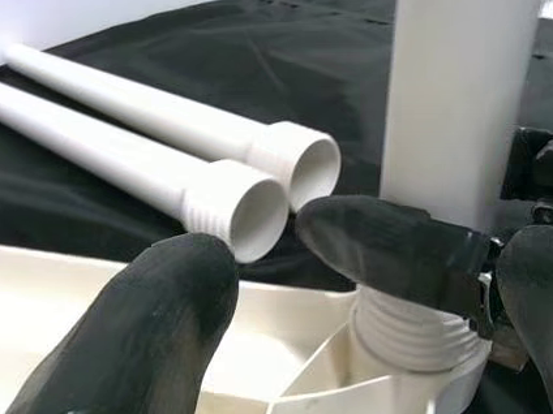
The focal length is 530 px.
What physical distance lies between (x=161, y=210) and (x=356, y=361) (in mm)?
140

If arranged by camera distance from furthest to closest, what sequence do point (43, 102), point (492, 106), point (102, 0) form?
point (102, 0) > point (43, 102) > point (492, 106)

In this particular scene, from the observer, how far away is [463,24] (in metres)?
0.121

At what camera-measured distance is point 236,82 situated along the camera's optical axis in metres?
0.443

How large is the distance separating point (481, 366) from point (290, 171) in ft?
0.431

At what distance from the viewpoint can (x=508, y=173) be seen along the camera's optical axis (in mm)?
148

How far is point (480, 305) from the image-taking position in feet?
0.410

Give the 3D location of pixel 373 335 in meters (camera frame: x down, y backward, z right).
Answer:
(0.042, -0.170, 0.032)

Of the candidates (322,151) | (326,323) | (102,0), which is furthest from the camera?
(102,0)

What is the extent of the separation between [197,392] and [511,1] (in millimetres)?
107

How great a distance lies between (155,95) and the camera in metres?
0.368

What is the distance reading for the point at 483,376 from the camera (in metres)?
0.196

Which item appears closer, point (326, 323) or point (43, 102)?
point (326, 323)

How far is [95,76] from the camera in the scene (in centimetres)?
41.0

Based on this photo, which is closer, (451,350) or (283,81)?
(451,350)

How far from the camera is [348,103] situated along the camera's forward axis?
0.398m

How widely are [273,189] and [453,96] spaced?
128mm

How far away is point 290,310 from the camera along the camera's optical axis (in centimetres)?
20.7

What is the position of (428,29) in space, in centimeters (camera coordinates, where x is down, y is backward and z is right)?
(-4.3, -12.5, 3.6)

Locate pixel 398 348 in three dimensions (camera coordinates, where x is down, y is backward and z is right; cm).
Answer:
(4.5, -16.5, 3.9)

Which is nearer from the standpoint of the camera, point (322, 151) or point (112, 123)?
point (322, 151)

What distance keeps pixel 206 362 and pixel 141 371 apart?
27 millimetres

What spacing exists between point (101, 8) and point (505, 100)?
0.512 metres
